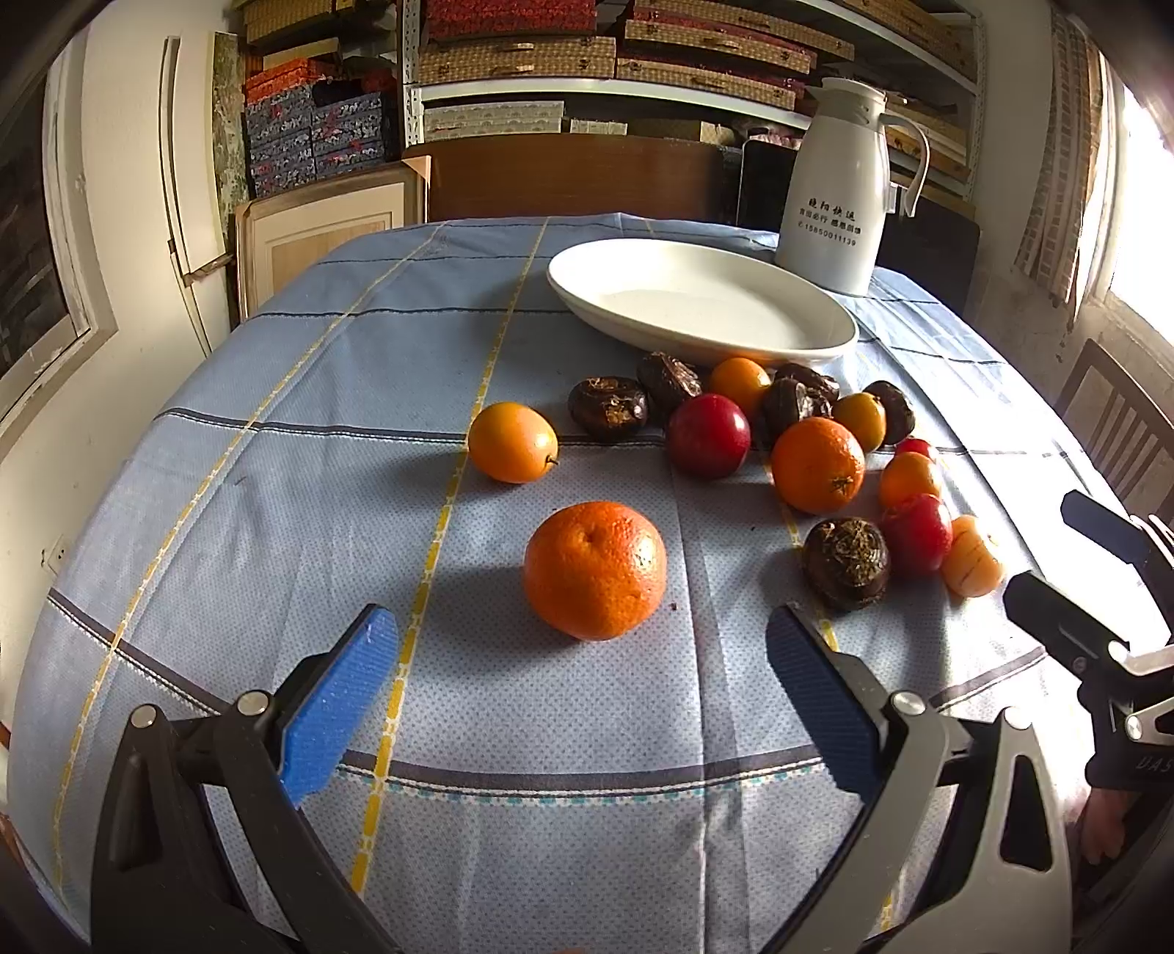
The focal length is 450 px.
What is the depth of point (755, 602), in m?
0.164
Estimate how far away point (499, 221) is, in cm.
61.0
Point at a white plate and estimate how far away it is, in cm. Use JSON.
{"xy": [706, 306], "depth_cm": 36.8}
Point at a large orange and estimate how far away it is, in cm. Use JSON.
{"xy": [593, 571], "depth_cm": 13.1}
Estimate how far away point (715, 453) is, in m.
0.200
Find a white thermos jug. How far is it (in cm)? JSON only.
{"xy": [837, 197], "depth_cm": 39.9}
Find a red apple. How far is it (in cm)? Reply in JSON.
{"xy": [706, 439], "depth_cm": 19.9}
